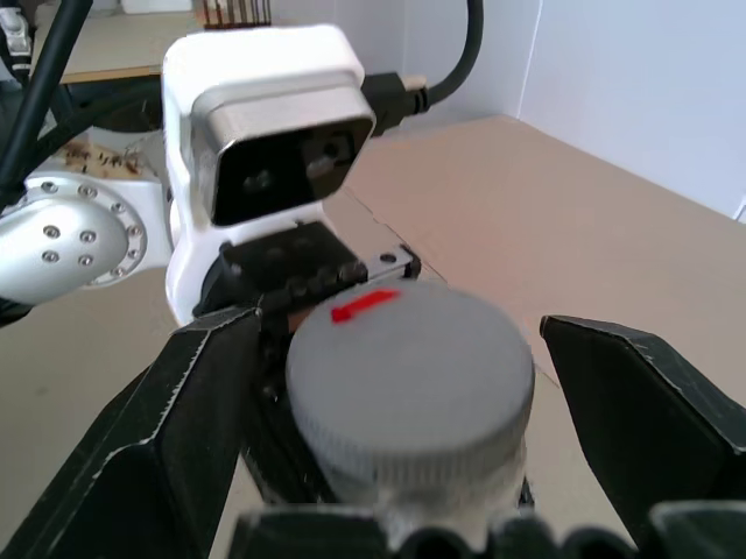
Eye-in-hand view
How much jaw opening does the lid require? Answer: 47 mm.
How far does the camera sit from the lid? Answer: 85 mm.
